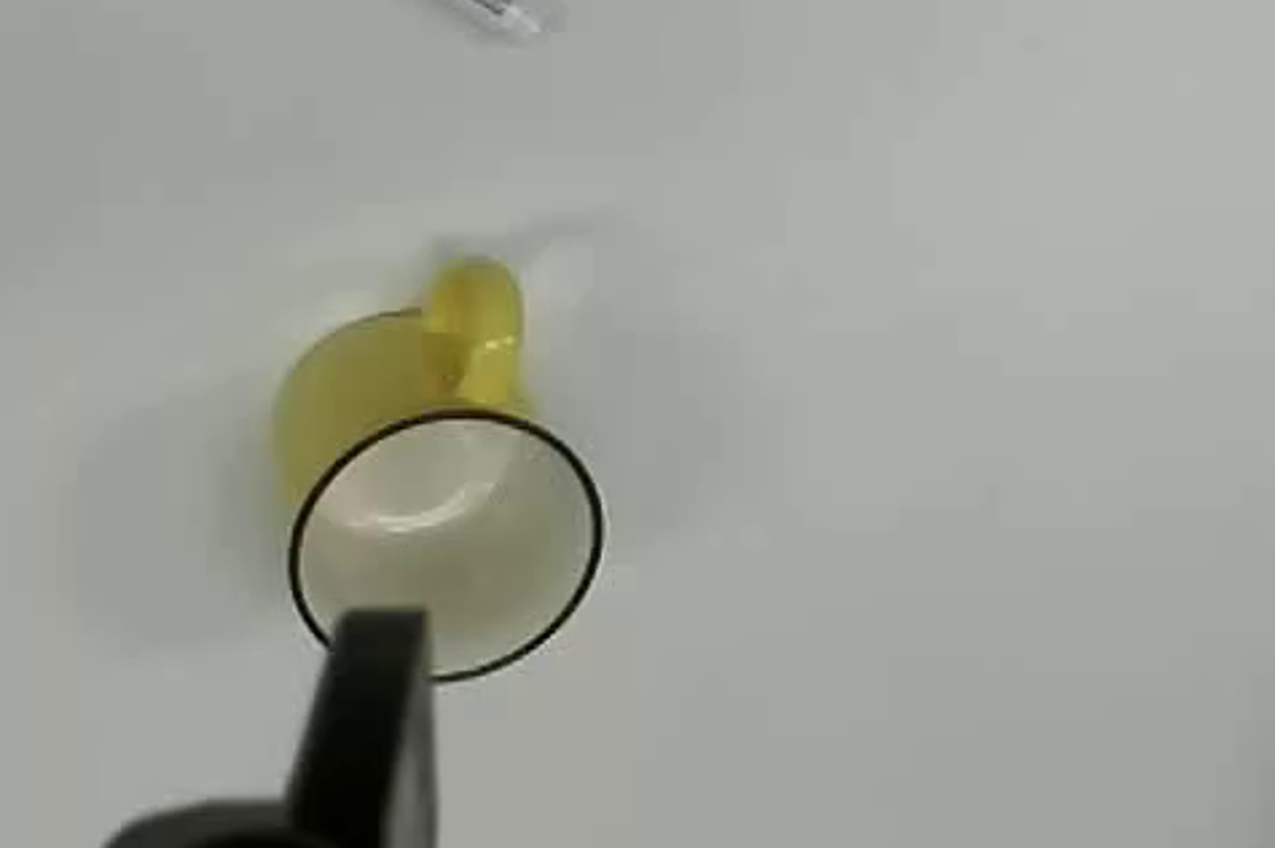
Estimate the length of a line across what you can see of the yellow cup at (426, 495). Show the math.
Real size ≈ 12.0 cm
Endpoints: (359, 319), (492, 667)
Size in pixels = √((492 - 359)² + (667 - 319)²) = 373 px
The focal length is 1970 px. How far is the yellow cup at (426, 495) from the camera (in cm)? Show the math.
Depth = focal length · real size / size in pixels = 1970 · 12.0 / 373 = 63.4 cm
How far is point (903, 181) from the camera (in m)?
0.679
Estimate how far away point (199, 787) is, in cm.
71.9
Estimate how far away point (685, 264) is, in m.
0.670
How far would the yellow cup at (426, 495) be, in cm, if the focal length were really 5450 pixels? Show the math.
Depth = focal length · real size / size in pixels = 5450 · 12.0 / 373 = 175.3 cm
